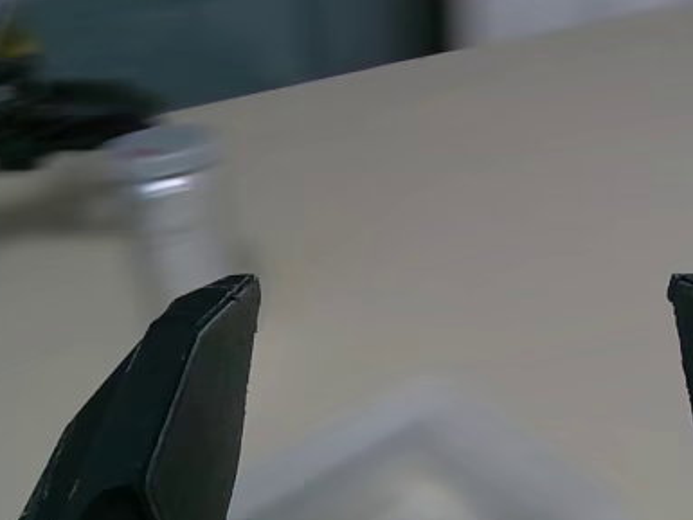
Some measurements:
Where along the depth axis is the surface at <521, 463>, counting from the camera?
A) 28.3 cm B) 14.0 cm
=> A
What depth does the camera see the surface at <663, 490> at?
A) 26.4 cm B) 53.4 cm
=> A
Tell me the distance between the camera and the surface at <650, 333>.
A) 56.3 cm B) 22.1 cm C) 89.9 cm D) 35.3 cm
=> D
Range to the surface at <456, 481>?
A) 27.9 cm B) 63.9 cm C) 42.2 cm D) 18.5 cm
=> A
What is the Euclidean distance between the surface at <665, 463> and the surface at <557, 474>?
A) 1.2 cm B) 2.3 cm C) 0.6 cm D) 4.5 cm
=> D
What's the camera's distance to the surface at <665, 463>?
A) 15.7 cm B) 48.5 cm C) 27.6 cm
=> C
